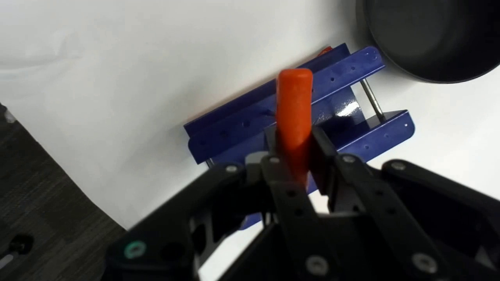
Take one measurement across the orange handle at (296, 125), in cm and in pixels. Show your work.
Actual size: about 1.8 cm
Opposite edges: (276, 125), (311, 126)
Size in the image = sqrt((311 - 276)^2 + (126 - 125)^2) = 35 px
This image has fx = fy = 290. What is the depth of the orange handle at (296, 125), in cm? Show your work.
Distance = focal length * actual size / size in the image = 290 * 1.8 / 35 = 14.9 cm
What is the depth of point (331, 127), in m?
0.29
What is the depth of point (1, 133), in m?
1.10
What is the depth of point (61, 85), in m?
0.30
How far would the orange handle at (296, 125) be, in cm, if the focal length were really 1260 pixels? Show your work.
Distance = focal length * actual size / size in the image = 1260 * 1.8 / 35 = 64.8 cm
